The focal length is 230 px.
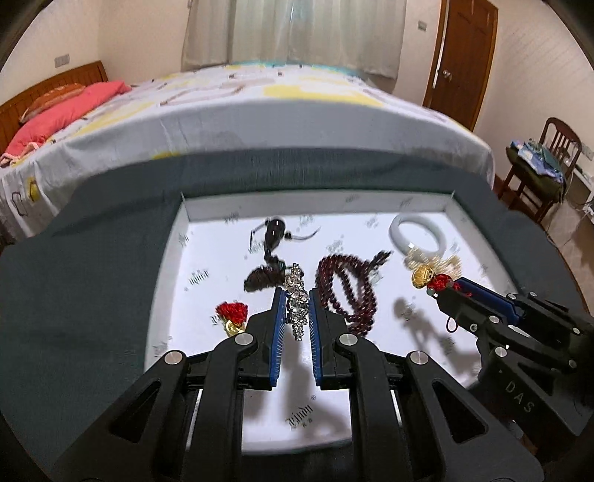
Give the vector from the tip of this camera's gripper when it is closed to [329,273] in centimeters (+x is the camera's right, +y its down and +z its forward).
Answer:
(2.6, -0.8, 4.8)

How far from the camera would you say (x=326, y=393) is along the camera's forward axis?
0.122 meters

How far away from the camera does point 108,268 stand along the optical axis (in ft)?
0.561

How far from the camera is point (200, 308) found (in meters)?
0.157

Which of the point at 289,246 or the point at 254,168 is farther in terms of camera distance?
the point at 254,168

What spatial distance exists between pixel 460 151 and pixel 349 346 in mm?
581

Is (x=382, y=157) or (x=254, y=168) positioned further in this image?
(x=382, y=157)

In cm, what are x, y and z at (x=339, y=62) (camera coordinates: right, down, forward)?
(30.4, -128.1, 127.4)

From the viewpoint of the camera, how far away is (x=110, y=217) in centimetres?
22.7

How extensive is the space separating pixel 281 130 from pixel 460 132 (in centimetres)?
43.9

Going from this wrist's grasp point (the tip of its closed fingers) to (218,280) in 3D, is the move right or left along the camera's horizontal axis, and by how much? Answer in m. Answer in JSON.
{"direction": "left", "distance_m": 0.063}

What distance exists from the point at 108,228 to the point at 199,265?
0.156m

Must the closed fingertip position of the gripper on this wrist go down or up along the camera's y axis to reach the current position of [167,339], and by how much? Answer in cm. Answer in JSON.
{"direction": "down", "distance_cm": 3.7}

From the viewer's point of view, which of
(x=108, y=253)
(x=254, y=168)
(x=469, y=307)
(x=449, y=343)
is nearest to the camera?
(x=469, y=307)

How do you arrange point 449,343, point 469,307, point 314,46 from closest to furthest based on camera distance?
point 469,307, point 449,343, point 314,46

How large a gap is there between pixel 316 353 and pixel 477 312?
98mm

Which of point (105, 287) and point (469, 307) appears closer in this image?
point (469, 307)

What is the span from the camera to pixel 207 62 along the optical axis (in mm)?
1190

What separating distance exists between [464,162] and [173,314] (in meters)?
0.652

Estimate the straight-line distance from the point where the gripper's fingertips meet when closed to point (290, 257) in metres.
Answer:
0.069

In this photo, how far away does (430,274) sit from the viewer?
142 millimetres

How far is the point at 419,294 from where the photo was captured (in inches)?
6.97

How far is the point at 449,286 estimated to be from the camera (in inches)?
5.19

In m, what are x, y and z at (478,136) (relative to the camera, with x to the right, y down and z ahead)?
(2.001, -1.140, 1.732)

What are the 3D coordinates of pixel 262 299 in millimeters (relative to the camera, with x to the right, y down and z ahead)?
(-26, 45, 168)

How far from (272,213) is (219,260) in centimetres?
7.3

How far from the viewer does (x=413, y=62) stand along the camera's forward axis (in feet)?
4.259
